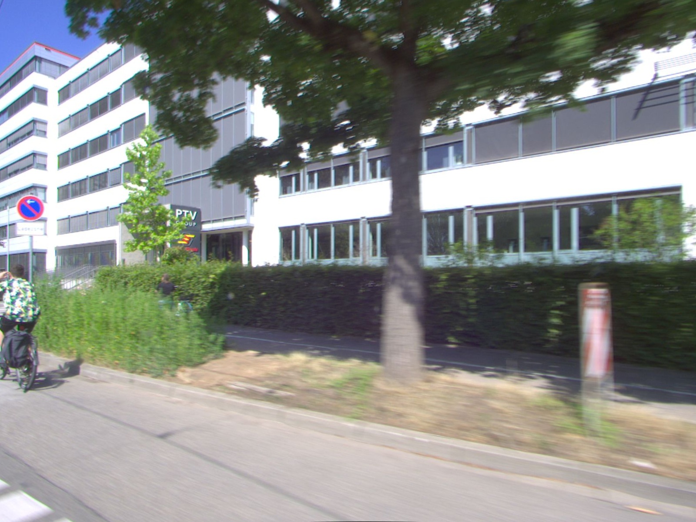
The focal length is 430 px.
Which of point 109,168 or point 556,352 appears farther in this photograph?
point 109,168

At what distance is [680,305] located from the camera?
6.19m

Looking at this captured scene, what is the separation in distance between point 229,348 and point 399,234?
4410mm

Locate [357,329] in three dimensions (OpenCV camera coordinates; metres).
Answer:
(0.24, 1.59, 10.30)

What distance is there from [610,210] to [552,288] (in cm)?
1181

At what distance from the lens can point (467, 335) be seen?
8.69 meters

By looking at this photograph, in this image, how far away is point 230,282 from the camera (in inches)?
506

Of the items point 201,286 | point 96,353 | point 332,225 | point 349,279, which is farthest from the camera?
point 332,225

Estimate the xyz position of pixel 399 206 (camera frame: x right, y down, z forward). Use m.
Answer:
(0.63, -0.64, 5.18)

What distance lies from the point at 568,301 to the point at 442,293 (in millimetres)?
2386

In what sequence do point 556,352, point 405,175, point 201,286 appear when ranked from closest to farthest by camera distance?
point 405,175 < point 556,352 < point 201,286

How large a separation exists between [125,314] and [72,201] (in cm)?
3999

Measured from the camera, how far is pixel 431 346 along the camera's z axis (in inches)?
338

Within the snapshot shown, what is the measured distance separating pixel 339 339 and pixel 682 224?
9.05m

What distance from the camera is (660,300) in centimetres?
628

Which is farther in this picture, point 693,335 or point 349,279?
point 349,279

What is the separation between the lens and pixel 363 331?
9984mm

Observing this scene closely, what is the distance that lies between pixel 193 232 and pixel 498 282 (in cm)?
2226

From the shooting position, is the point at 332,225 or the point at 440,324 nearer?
the point at 440,324

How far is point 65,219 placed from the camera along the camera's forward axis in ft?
140

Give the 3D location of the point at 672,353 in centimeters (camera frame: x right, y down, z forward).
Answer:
(495, 135, 632)

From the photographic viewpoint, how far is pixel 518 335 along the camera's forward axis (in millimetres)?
7730

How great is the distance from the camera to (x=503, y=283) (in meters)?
7.76
